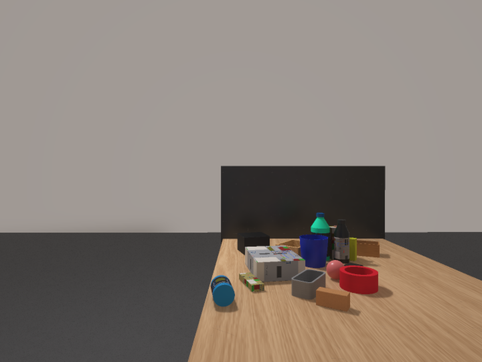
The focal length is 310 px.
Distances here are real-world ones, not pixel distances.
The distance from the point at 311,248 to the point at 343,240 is 143mm.
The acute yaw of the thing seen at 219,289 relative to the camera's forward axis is 10°.
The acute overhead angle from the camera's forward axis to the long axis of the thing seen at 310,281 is 35°.
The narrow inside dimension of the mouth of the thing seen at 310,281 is 51mm.
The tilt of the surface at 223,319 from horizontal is 0°.
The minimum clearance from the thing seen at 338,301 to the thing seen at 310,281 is 19mm.
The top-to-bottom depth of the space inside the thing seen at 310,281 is 38mm.
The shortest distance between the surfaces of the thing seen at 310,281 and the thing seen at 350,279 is 43mm.
